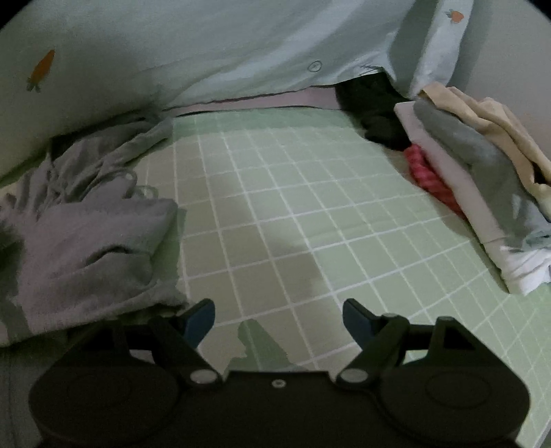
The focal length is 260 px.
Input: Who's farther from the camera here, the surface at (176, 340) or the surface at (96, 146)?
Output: The surface at (96, 146)
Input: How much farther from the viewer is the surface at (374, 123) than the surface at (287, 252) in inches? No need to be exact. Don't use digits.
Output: Six inches
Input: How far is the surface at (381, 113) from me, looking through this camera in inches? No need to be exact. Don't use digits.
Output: Sixteen inches
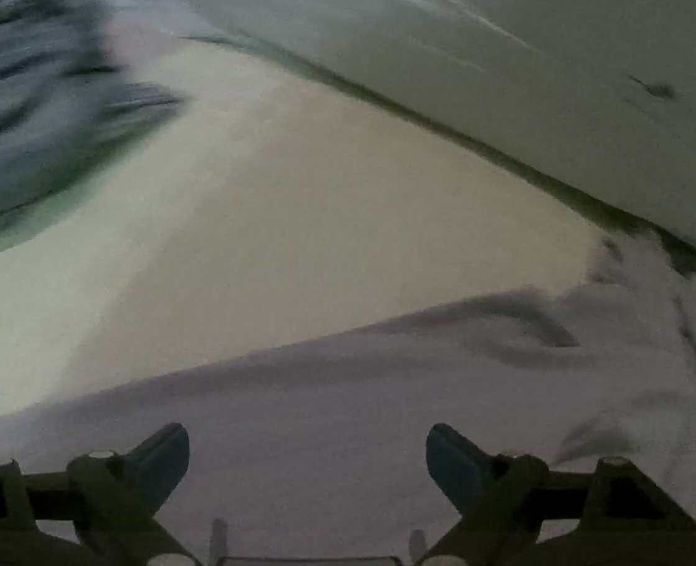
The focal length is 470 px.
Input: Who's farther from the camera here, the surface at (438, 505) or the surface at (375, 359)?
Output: The surface at (375, 359)
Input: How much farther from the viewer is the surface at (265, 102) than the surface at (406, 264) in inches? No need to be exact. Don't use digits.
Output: Four inches
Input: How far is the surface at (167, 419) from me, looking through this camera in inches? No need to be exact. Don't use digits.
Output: Nine inches
